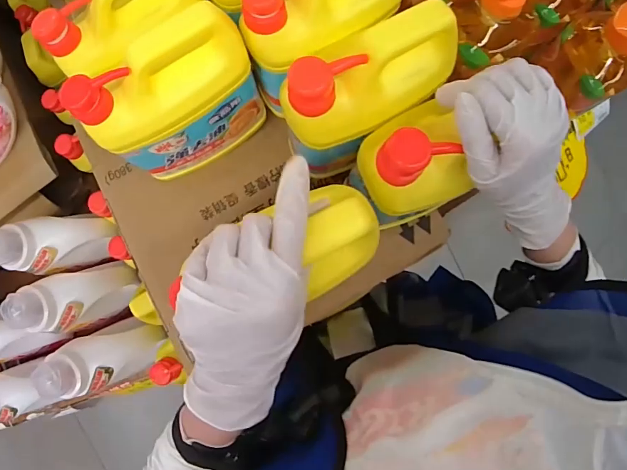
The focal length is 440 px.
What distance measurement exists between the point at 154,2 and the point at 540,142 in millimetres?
314

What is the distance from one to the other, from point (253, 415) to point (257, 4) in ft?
0.931

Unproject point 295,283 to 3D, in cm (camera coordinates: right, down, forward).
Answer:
(-1.0, 2.7, 23.8)

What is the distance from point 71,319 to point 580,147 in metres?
0.719

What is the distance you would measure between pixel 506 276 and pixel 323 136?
0.203 meters

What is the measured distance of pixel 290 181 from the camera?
25.2 centimetres

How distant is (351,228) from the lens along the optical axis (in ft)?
0.855

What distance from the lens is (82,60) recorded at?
1.023 feet

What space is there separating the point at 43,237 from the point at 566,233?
22.85 inches

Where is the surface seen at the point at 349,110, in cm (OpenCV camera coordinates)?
(2.7, -8.6, 29.9)

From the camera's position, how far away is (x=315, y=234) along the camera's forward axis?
253mm

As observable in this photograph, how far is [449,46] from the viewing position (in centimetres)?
30.0

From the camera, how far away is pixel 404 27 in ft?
0.886

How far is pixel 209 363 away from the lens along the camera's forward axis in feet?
0.804

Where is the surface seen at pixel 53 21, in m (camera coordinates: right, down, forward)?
(-0.199, -0.170, 0.271)

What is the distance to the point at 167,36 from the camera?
0.269 metres

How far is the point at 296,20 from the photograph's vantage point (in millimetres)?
306
